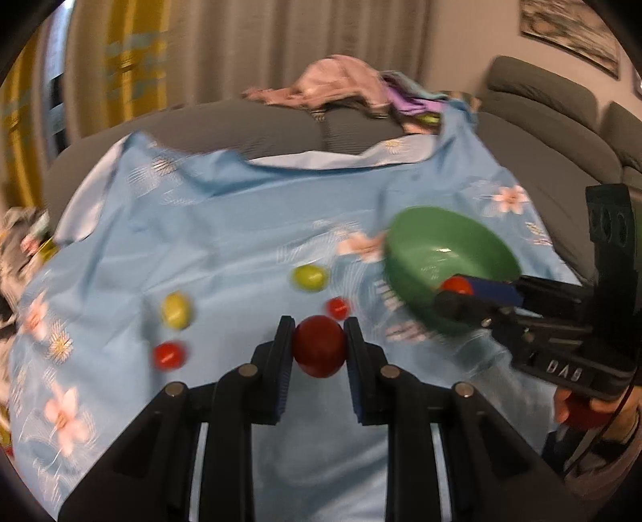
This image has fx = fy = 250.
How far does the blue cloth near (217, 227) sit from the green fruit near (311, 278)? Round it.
It's about 21 cm.

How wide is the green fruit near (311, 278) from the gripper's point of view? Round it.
About 4 cm, judging by the image.

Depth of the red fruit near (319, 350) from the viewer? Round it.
10 cm from the camera.

